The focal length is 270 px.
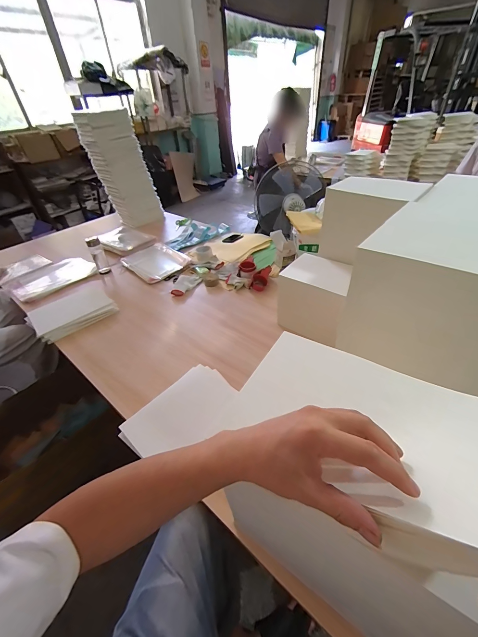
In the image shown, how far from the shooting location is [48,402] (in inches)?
53.28

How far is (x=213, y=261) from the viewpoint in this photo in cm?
139.5

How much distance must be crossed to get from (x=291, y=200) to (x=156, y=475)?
147.0cm

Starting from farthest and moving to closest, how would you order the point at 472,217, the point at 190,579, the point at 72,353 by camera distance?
the point at 72,353 > the point at 472,217 > the point at 190,579

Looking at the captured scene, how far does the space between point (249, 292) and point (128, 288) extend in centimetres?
59.5

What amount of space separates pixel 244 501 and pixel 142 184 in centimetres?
182.0

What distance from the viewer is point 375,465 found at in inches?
8.57

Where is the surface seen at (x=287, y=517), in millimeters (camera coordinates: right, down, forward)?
(125, 509, 693)

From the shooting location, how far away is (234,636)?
656mm

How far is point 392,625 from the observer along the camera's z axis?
524 mm

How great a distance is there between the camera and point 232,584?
2.186ft

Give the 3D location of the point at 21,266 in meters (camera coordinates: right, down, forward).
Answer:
(-1.132, -0.270, 1.415)

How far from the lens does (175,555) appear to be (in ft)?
1.809

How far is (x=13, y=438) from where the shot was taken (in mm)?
1286

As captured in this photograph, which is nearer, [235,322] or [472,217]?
[472,217]

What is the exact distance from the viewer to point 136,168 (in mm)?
1698

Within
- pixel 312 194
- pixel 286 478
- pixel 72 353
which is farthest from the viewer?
pixel 312 194

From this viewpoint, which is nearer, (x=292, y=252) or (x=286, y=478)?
(x=286, y=478)

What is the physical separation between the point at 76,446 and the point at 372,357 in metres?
1.277

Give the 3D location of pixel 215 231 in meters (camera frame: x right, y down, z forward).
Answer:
(-0.148, -0.538, 1.681)

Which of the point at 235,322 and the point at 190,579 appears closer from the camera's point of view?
the point at 190,579

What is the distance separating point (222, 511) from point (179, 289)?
2.842 feet

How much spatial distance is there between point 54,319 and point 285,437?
115.7cm
